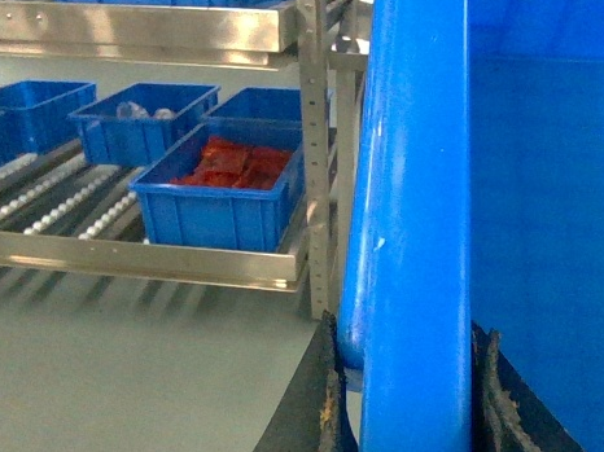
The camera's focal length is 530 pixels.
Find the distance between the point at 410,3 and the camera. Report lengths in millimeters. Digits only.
101

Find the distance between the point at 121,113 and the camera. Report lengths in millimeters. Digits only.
1819

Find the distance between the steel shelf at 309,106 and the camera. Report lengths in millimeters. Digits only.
1114

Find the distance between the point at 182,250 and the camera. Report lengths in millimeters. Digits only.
1247

